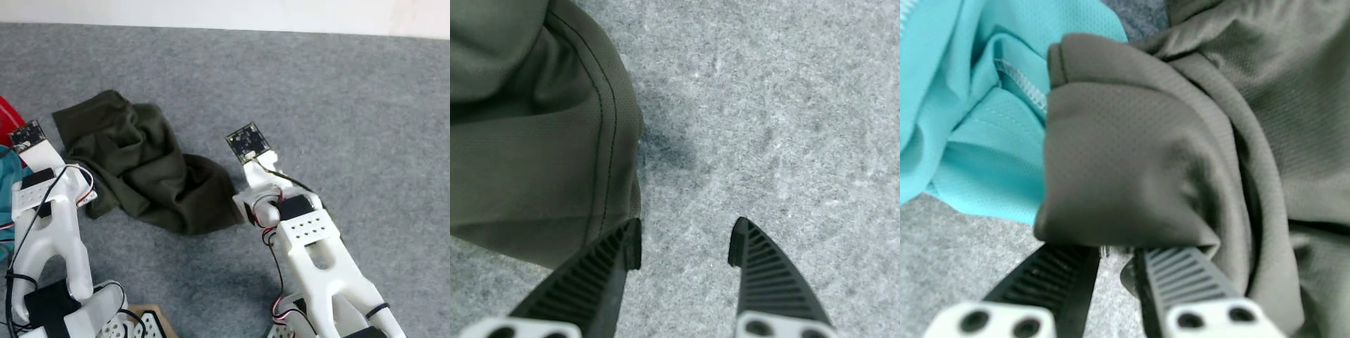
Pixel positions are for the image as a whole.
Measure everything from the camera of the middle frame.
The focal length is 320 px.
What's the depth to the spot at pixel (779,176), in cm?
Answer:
17.8 centimeters
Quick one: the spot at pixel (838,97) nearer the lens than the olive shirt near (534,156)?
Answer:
No
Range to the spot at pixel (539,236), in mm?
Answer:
141 millimeters
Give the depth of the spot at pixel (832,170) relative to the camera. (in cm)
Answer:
18.2 centimeters
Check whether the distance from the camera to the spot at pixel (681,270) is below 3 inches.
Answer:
No
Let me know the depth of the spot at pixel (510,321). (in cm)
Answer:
7.5 centimeters
